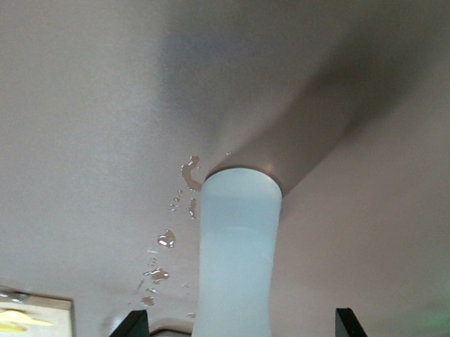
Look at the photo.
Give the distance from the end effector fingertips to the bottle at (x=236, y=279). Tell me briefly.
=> Looks like 48 millimetres.
